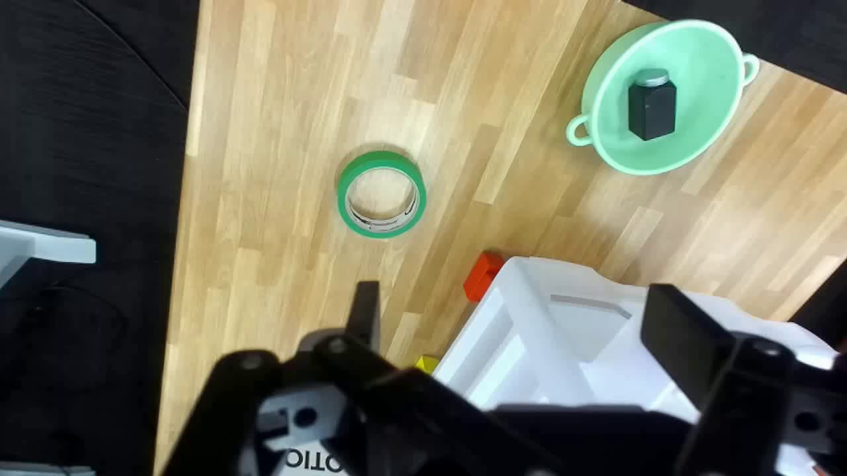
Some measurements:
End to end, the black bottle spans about 0.072 metres.
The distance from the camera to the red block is 0.625 metres.
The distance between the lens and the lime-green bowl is 0.511 metres.
